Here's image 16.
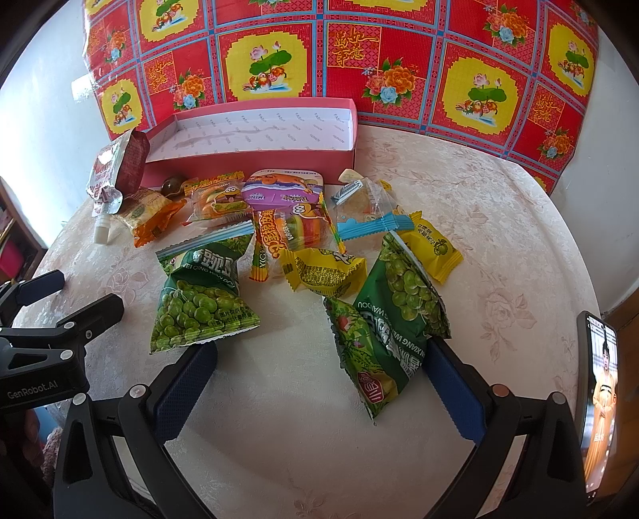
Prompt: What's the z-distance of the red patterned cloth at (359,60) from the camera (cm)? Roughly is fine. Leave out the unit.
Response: 22

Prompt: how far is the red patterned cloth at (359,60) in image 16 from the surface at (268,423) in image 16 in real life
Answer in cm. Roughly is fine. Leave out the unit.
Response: 36

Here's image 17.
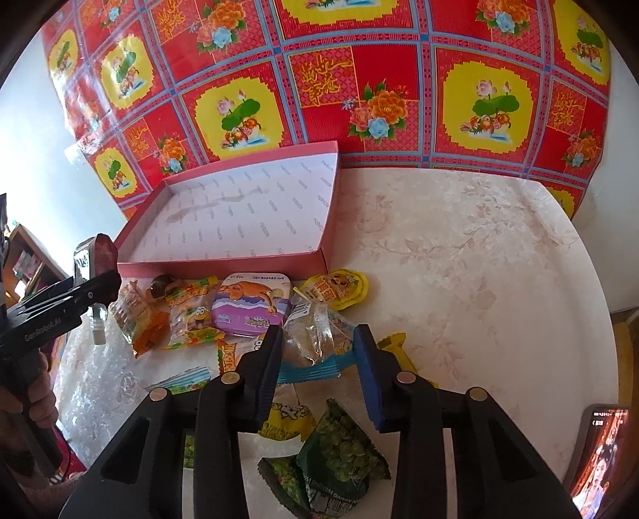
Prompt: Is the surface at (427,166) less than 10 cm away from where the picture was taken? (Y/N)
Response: N

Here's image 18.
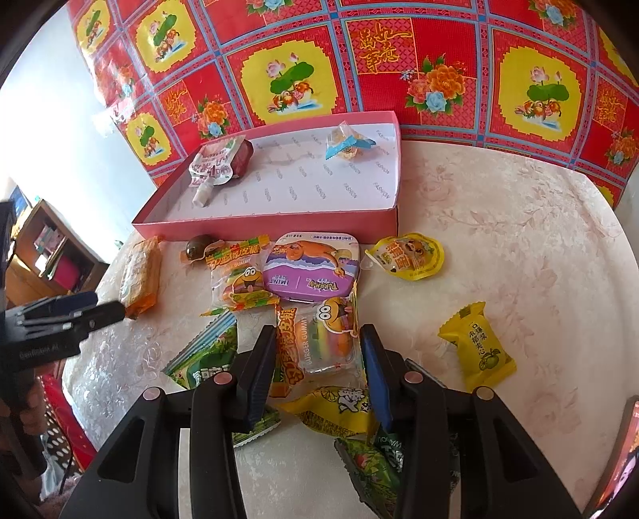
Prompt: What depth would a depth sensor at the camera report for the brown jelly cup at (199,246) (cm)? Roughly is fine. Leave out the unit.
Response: 18

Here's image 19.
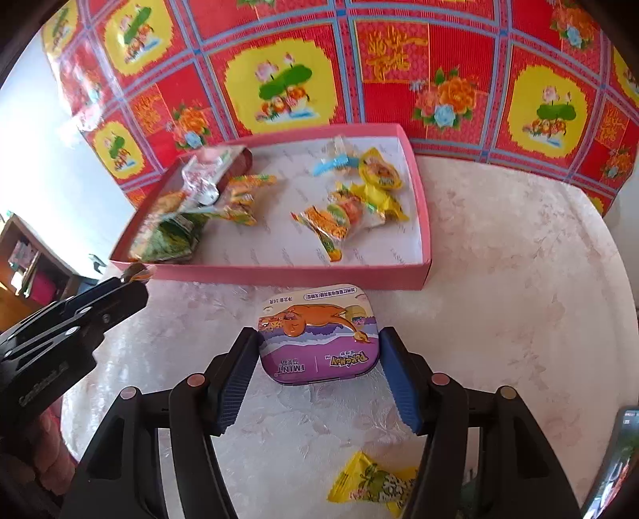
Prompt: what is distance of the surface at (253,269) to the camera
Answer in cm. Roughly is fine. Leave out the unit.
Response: 14

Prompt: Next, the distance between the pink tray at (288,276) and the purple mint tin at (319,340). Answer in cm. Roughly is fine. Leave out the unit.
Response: 5

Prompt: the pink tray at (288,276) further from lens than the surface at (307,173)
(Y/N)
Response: N

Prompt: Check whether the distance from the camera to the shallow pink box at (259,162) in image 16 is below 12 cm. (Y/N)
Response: N

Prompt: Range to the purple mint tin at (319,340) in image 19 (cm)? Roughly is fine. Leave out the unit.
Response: 11

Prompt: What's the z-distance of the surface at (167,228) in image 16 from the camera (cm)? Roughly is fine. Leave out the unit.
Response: 16

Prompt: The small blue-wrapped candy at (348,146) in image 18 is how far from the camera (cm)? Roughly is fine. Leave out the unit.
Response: 20

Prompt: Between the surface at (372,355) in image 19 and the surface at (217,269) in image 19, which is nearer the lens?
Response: surface at (372,355) in image 19

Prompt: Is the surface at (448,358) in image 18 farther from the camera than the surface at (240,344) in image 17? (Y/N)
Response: N

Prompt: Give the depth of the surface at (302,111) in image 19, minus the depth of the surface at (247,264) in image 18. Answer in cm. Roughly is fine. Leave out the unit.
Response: 7

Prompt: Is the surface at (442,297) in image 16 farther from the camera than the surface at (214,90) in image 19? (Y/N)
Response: N

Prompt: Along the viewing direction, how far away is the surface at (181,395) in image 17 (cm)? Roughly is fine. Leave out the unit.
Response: 7

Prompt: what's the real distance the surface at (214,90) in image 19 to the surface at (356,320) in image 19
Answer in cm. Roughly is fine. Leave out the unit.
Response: 27

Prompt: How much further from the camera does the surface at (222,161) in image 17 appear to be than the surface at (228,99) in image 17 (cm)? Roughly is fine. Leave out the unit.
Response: 7

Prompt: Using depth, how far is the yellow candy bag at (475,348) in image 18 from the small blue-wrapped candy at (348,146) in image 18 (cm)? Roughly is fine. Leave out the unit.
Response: 18

